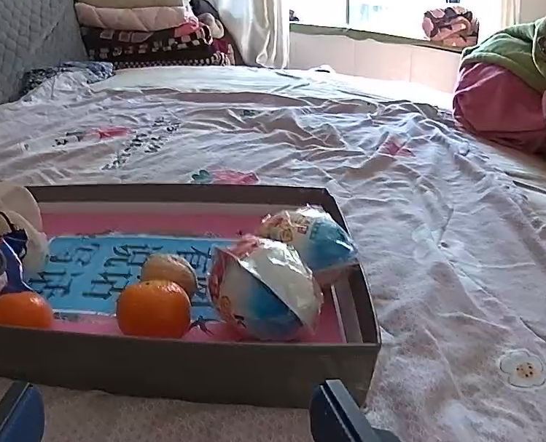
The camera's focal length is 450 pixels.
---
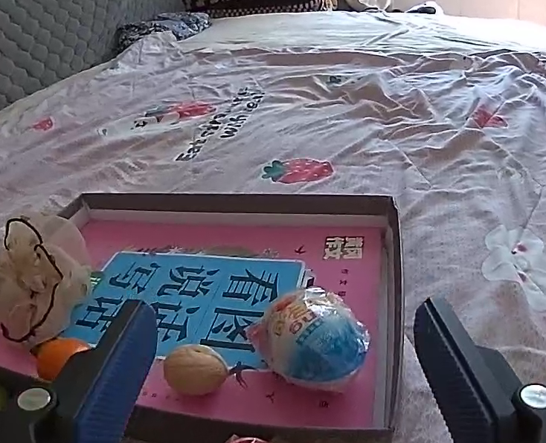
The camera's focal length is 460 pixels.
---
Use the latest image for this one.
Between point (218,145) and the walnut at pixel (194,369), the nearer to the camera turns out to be the walnut at pixel (194,369).
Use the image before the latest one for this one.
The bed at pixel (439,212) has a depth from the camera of 44.9 centimetres.
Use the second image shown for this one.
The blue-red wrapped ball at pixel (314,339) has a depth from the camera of 21.4 centimetres.
